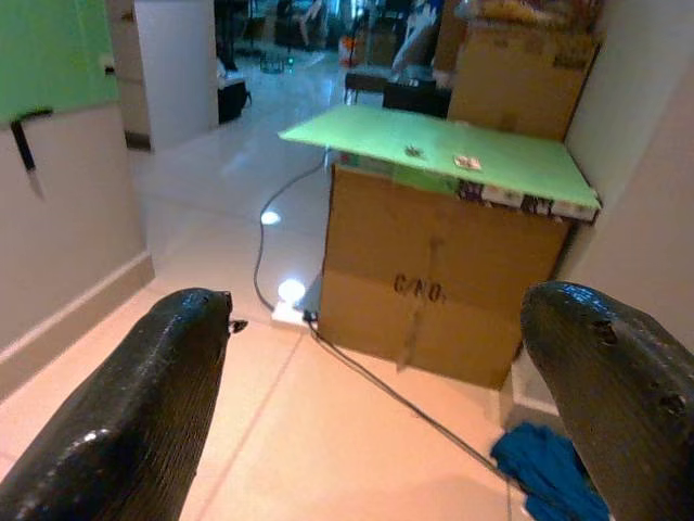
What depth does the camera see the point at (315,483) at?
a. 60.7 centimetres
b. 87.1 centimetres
b.
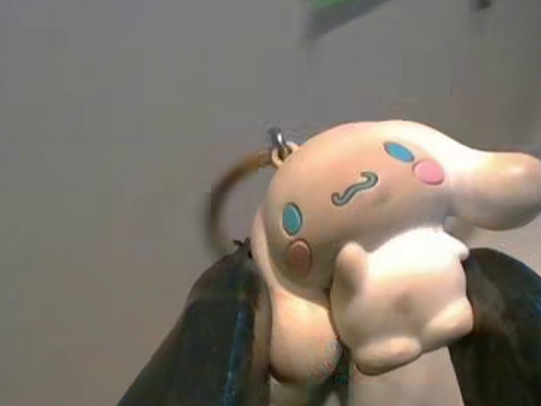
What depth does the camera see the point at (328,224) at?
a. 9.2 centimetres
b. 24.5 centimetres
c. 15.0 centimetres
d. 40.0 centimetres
a.
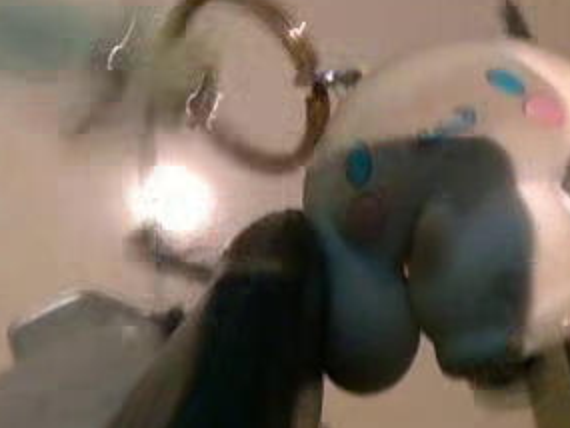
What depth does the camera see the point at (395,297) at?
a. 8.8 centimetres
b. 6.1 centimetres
a.
